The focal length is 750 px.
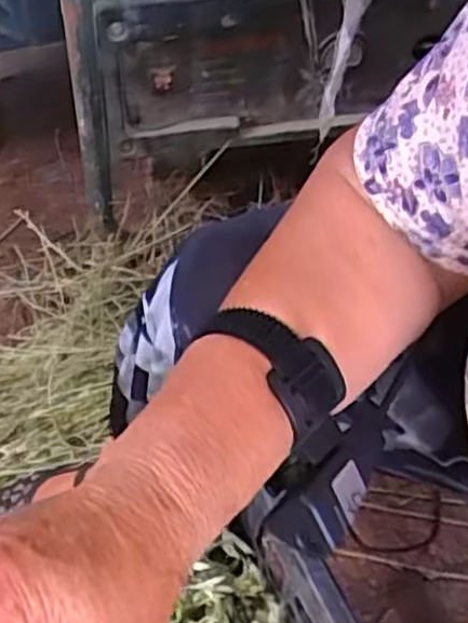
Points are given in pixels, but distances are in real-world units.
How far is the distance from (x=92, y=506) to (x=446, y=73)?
22.0 centimetres

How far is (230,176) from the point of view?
1.075 metres

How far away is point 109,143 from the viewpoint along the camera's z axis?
0.906m

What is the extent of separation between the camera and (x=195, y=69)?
874 millimetres

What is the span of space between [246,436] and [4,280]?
810mm

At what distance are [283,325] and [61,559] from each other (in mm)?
142

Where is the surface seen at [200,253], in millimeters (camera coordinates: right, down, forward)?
(-22, -36, 459)

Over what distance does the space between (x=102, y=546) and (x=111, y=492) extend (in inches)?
0.94

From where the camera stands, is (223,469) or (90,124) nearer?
(223,469)

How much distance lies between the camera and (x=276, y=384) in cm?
31.7

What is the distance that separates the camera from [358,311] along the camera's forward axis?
1.134 ft

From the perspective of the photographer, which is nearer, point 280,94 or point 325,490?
point 325,490

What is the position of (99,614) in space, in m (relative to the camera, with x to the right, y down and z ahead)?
(-0.043, 0.095, 0.235)

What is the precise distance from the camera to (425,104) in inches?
12.81

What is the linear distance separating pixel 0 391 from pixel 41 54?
3.012 feet

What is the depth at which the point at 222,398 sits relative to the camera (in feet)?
0.983

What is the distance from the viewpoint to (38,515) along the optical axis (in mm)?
256

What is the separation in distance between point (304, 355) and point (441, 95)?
0.122 meters

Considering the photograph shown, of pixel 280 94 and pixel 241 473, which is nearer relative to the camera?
pixel 241 473

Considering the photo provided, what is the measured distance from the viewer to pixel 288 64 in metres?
0.904

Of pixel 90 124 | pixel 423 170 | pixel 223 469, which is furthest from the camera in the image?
pixel 90 124

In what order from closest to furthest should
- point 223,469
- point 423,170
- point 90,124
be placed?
point 223,469, point 423,170, point 90,124

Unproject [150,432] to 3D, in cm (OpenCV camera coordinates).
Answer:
(-3.3, 4.7, 29.4)
